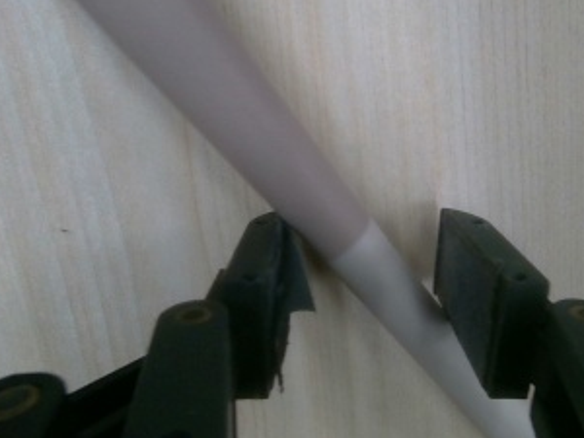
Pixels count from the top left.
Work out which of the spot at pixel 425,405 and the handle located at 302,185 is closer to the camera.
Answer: The handle located at 302,185.
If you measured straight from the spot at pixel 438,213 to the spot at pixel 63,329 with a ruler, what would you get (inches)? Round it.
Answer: 4 inches.
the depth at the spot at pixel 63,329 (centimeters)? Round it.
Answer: 13 centimeters.
